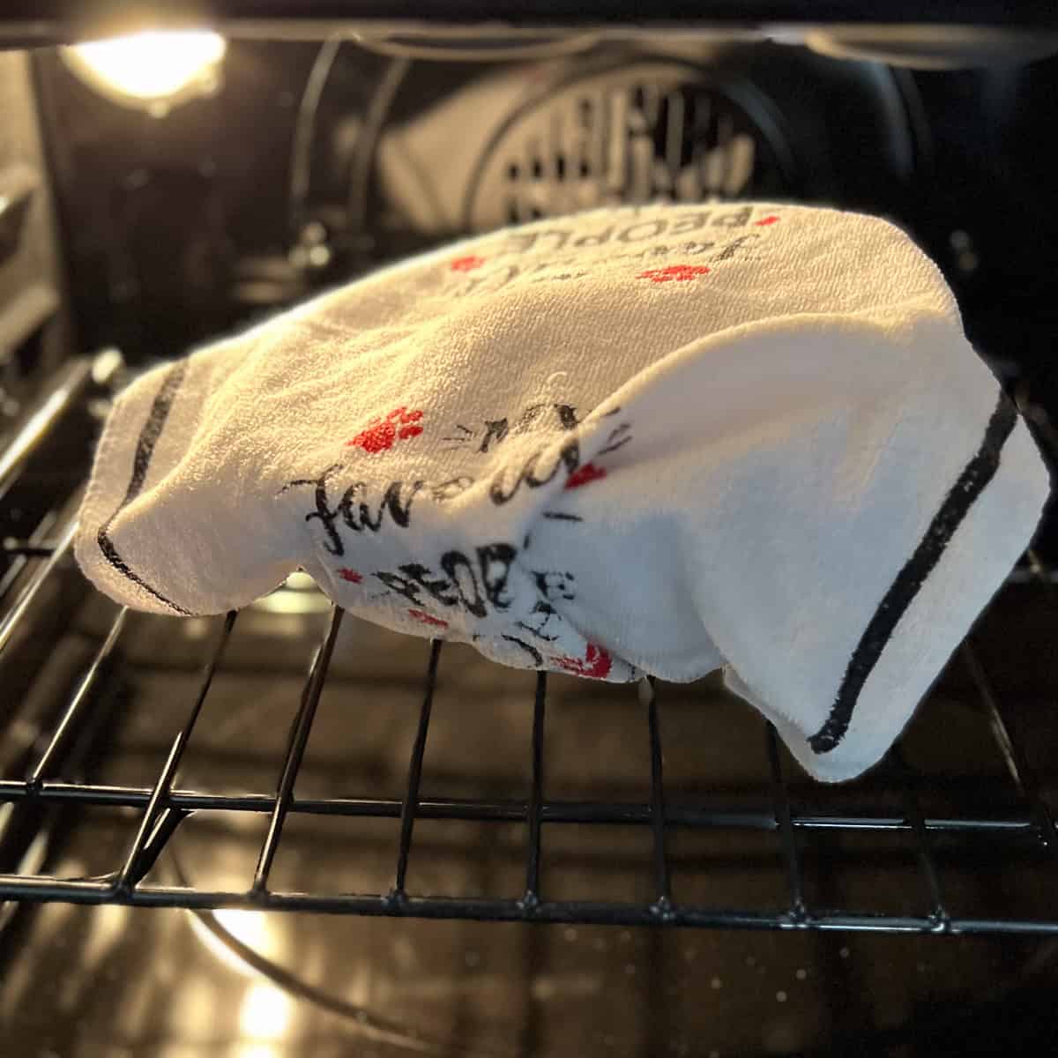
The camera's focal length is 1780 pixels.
distance camera the terry cloth towel near (602, 464)
Answer:
Maybe 21.5 inches.
What's the camera's distance to the glowing oven light near (152, 65)?
Answer:
Maybe 32.4 inches.
What's the camera's distance to the spot at pixel (467, 692)?
Answer:
Roughly 31.2 inches.
Checking: how far is the spot at pixel (740, 122) from my camera right now?
Answer:
Depth: 32.8 inches.
